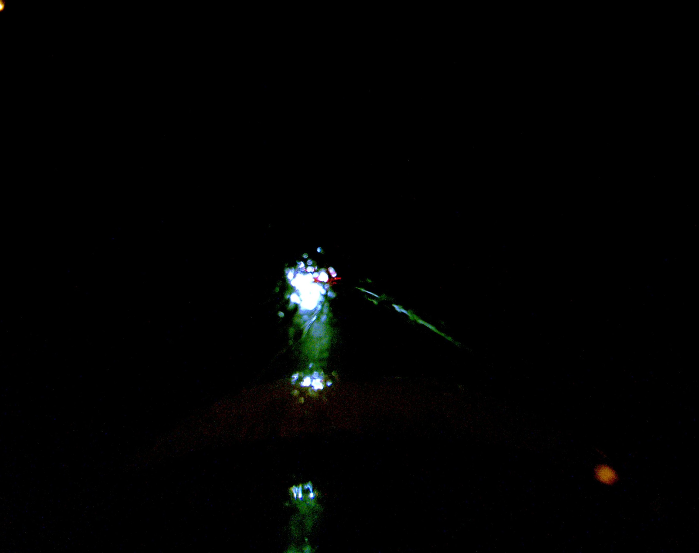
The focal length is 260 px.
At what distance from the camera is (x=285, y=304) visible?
1517 centimetres

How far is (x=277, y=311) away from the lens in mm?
12142

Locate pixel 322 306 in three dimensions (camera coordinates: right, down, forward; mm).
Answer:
(-1689, 1658, 13981)

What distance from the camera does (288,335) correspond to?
6880 mm

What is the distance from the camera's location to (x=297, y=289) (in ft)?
107

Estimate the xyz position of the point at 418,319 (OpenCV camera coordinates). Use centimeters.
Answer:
(220, 151, 899)

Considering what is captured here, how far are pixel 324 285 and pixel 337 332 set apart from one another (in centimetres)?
4252

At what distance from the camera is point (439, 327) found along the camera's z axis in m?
7.34

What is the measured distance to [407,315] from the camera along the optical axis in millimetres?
10256

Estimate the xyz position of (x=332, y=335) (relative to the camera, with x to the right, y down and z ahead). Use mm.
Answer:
(-595, 1642, 7173)

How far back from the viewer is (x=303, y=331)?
771 cm

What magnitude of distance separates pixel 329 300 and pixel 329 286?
31972mm

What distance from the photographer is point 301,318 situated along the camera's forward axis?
10211 mm

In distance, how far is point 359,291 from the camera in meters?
27.9
